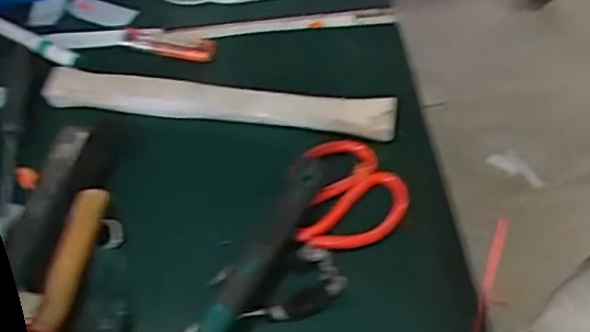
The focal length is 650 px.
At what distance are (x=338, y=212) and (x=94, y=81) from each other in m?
0.241

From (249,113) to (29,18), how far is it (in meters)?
0.243

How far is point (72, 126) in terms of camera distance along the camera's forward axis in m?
0.548

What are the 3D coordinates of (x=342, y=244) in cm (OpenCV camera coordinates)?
(3.5, 5.9, 48.4)

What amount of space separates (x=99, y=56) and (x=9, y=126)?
0.098m

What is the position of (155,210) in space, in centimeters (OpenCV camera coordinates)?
(-11.2, 3.6, 52.3)

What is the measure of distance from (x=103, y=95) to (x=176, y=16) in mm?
115

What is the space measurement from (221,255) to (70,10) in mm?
297

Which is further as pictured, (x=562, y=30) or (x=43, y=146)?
(x=562, y=30)

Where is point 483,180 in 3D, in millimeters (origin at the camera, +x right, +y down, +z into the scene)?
(392, 30, 1342)

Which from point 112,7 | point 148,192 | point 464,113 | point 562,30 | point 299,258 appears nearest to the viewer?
point 299,258

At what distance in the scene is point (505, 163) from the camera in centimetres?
136.6

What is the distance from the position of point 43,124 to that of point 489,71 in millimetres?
1235

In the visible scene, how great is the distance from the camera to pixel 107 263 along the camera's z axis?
18.85 inches

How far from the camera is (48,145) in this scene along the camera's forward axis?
0.537 metres

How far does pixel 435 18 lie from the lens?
1591 mm

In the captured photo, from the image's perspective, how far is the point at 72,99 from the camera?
0.554 meters

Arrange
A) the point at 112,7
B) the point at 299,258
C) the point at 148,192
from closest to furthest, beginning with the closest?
the point at 299,258, the point at 148,192, the point at 112,7

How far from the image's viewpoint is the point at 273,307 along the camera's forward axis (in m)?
0.457

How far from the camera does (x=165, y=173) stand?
0.552 meters

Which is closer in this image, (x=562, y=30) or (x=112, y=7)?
(x=112, y=7)

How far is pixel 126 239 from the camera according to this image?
0.495 m

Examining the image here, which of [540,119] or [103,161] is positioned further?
[540,119]
